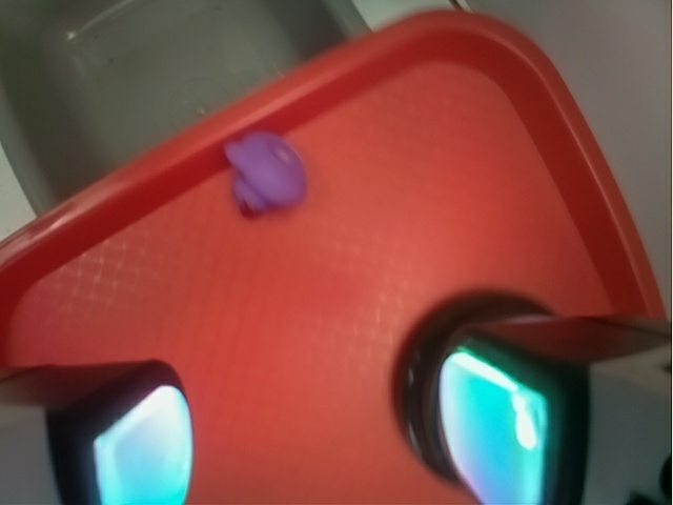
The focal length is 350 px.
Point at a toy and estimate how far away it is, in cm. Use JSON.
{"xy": [267, 174], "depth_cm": 12.4}
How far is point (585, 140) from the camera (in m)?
0.148
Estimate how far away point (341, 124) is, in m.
0.153
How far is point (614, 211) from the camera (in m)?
0.150
